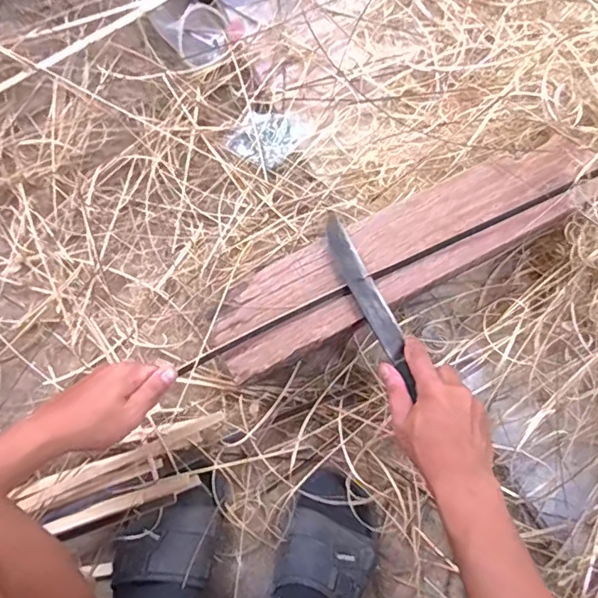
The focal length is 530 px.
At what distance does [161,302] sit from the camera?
696 millimetres

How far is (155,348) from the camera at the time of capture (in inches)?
26.49

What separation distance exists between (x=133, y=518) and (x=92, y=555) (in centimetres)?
9.1

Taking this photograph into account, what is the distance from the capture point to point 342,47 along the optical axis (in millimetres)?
796

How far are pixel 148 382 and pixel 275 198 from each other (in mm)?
308

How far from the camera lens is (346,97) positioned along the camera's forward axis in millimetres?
766

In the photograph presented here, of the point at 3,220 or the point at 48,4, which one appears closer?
the point at 3,220

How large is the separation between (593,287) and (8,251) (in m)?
0.761

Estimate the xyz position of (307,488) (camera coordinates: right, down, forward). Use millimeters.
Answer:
(11, 223, 629)

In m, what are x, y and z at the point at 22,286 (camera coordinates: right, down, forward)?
(-0.359, -0.016, 0.711)

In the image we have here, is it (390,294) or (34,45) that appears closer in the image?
(390,294)

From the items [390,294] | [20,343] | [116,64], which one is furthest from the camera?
[116,64]

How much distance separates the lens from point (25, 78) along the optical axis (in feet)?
2.466

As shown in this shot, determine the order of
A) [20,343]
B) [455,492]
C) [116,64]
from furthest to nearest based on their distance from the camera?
[116,64], [20,343], [455,492]

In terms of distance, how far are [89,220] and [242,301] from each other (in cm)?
27.0

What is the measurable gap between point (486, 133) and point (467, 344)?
0.289 meters

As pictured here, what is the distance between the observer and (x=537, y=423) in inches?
24.43

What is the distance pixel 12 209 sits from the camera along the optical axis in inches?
28.90

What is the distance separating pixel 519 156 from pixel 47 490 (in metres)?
0.687

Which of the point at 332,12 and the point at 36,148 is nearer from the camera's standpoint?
the point at 36,148

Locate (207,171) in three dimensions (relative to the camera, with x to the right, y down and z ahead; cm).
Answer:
(-12.9, -18.0, 75.0)

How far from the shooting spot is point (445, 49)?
798mm

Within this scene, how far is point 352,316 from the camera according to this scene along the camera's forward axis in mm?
588
